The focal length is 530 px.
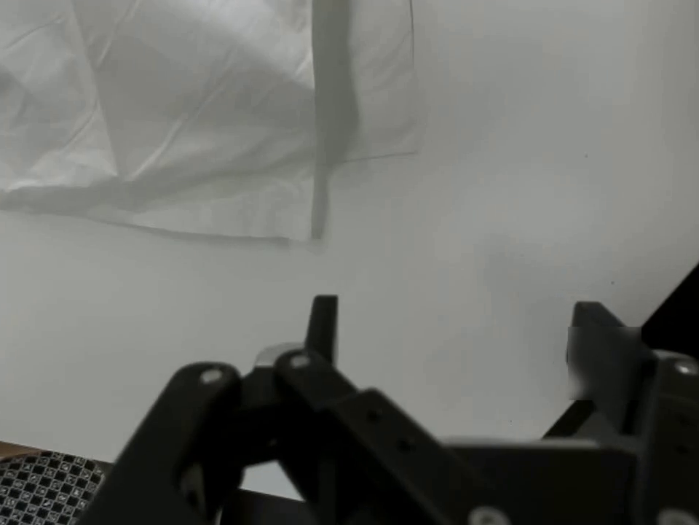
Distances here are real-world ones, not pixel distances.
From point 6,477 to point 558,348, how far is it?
2.957ft

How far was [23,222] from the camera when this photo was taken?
0.338m

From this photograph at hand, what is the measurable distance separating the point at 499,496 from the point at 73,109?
11.63 inches

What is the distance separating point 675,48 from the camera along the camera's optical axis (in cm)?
27.8

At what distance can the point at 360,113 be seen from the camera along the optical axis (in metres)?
0.298

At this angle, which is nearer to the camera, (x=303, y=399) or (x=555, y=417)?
(x=303, y=399)

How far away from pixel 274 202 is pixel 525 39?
0.550 ft

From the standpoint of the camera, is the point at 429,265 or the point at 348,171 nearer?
the point at 348,171

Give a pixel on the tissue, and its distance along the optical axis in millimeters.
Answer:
(196, 138), 293 millimeters

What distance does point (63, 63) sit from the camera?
280 mm

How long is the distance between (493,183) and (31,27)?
26.2 cm

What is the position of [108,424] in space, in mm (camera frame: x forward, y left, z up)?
(447, 200, -134)

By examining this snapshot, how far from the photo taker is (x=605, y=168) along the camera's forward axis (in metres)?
0.317

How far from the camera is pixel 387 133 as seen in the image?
1.001 feet

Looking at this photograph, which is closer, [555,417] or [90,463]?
[555,417]

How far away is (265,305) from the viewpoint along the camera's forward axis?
1.239 feet

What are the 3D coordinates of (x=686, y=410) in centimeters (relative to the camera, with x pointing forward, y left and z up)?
(9.6, -6.1, -2.7)

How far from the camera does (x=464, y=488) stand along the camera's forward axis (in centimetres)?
7.4

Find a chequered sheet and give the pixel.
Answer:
(36, 488)
